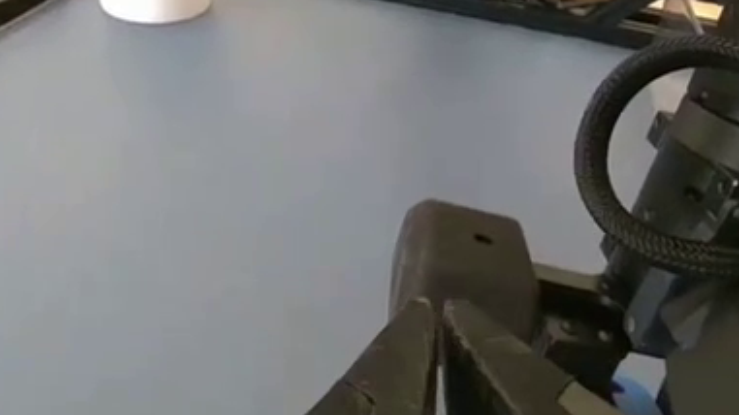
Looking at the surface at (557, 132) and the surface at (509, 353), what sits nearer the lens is the surface at (509, 353).
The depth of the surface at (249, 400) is 28.2 cm.
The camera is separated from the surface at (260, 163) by 41.5 cm.
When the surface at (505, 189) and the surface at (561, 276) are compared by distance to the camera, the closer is the surface at (561, 276).
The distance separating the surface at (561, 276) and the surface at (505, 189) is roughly 24.1 cm.
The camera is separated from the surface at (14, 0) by 53.4 cm.
